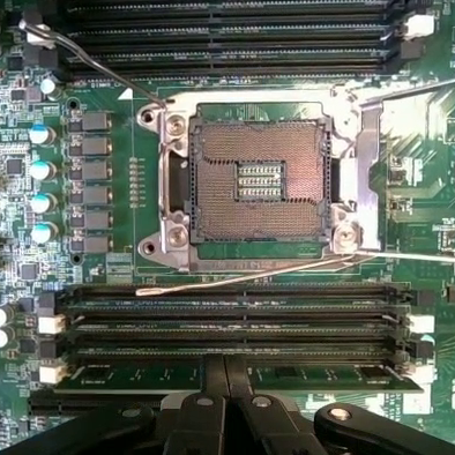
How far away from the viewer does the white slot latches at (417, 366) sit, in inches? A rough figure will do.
7 in
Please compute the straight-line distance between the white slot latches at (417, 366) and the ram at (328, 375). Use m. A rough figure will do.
0.04 m
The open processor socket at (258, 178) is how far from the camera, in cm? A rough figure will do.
19 cm
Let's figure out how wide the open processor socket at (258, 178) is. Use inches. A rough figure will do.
2 in
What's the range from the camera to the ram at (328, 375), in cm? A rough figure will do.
18 cm
